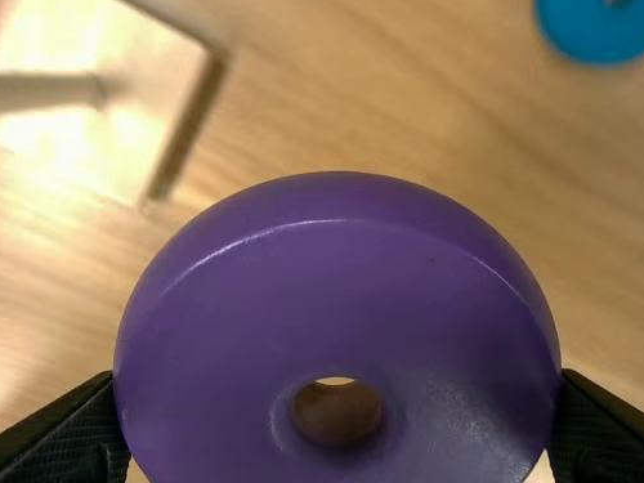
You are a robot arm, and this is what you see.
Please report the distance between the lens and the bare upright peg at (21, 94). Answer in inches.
About 6.8 in.
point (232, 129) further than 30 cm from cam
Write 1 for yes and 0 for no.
0
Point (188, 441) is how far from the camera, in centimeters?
It's 8.5 cm away.
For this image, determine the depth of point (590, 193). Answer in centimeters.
That's 25.7 cm.
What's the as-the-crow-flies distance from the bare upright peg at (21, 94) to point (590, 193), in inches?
Close to 10.3 in.
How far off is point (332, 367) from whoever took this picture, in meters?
About 0.079 m.
